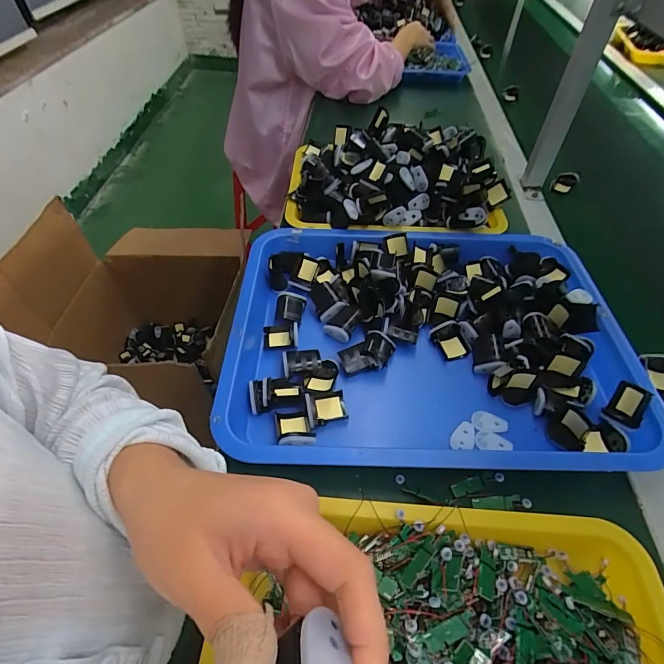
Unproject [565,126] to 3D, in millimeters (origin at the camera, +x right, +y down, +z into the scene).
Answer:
(359, -315, 615)

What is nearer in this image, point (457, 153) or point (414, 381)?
point (414, 381)

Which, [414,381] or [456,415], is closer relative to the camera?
[456,415]

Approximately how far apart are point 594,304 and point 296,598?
474 mm

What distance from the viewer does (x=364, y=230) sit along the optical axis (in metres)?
0.562

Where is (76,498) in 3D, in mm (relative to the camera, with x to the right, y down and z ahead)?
(-134, 88, 205)

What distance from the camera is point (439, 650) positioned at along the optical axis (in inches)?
9.93

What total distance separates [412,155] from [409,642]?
594 mm

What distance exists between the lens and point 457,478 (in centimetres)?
36.3

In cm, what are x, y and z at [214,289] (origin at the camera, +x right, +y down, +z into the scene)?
(-36.1, -12.8, 122.0)

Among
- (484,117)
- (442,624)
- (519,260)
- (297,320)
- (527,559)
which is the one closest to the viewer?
(442,624)

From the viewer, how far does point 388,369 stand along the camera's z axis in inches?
18.23

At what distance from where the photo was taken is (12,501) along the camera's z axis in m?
0.175

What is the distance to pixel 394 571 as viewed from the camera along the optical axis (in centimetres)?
29.1

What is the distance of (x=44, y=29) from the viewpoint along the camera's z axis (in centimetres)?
186.2

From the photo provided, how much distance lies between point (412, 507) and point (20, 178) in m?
1.989

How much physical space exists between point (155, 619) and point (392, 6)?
153.8 cm

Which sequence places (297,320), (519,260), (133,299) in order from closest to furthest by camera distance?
(297,320)
(519,260)
(133,299)

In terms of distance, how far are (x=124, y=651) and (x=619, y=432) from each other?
17.12 inches

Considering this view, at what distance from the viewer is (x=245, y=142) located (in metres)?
1.183

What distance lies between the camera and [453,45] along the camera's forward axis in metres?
1.166

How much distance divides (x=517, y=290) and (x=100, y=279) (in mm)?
1109

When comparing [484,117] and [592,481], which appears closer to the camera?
[592,481]
